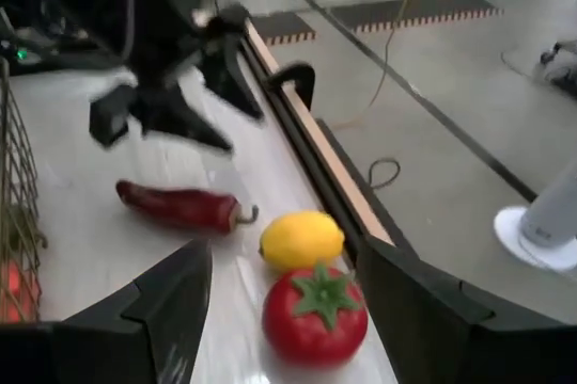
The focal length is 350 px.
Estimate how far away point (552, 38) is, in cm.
256.3
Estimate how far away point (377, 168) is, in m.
1.623
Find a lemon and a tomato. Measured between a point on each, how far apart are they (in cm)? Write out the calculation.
Lemon: pixel (302, 238), depth: about 26.7 cm
Tomato: pixel (314, 307), depth: about 21.2 cm
Offset across the image: about 3.5 cm
Depth offset = 26.7 - 21.2 = 5.5 cm
Straight-line distance = sqrt(offset across the image^2 + depth offset^2) = sqrt(3.5^2 + 5.5^2) = 6.5 cm
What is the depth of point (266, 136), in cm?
42.5
